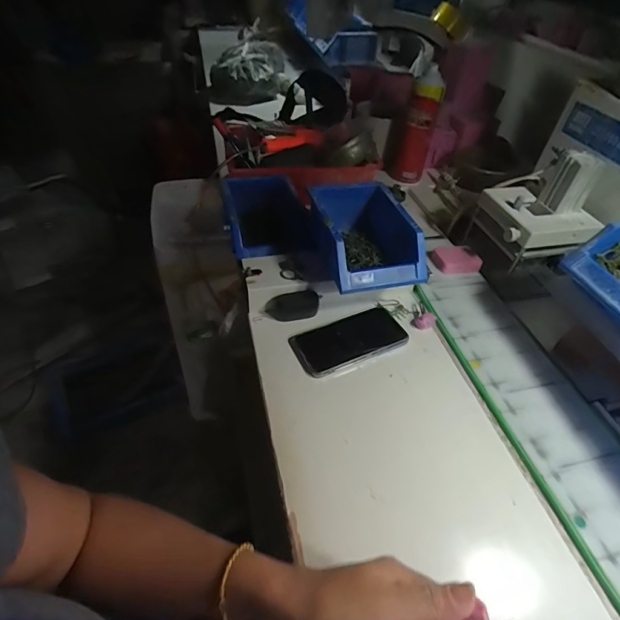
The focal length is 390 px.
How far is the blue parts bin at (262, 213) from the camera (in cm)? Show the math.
Edges: (227, 222), (307, 211)
True size parallel to the image plane: about 13.6 cm
Size in pixels = sqrt((307 - 227)^2 + (222 - 211)^2) = 81 px
Depth = focal length * true size / size in pixels = 390 * 13.6 / 81 = 65.5 cm
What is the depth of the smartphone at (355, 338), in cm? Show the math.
Edges: (297, 360), (399, 324)
True size parallel to the image plane: about 14.5 cm
Size in pixels = sqrt((399 - 297)^2 + (360 - 324)^2) = 108 px
Depth = focal length * true size / size in pixels = 390 * 14.5 / 108 = 52.4 cm
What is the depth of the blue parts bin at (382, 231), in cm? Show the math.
Edges: (362, 183), (378, 289)
True size parallel to the image plane: about 15.4 cm
Size in pixels = sqrt((378 - 362)^2 + (289 - 183)^2) = 107 px
Depth = focal length * true size / size in pixels = 390 * 15.4 / 107 = 56.1 cm
